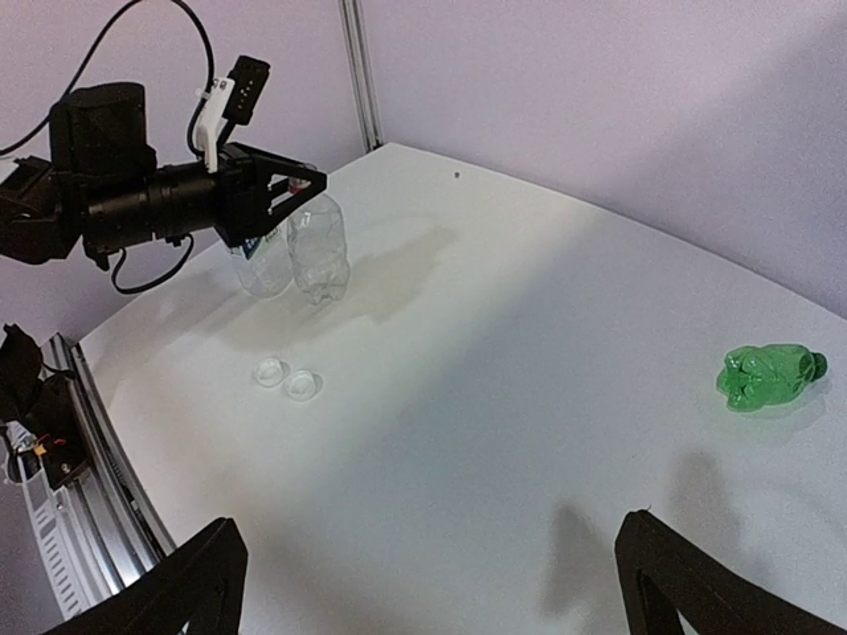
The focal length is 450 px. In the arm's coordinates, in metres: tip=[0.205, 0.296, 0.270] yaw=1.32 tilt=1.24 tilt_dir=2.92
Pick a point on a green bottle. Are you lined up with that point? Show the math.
Green bottle: at (762, 376)
Spot straight below the gripper: below the image
Offset right in the image ≈ 0.289 m
Offset up in the image ≈ 0.167 m
Image right, in the arm's axes = (cos(yaw), sin(yaw)) = (cos(1.32), sin(1.32)) = (0.248, 0.969)
Image up, in the arm's axes = (-sin(yaw), cos(yaw)) = (-0.969, 0.248)
Move = offset right * image right + offset up * image up = 0.289 * (0.248, 0.969) + 0.167 * (-0.969, 0.248) = (-0.090, 0.321) m
New position = tip + move = (0.205, 0.296) + (-0.090, 0.321) = (0.115, 0.617) m
Distance to move = sqrt((-0.090)^2 + 0.321^2) = 0.333 m
Lined up (within 0.02 m)? 0.333 >= 0.02, so no
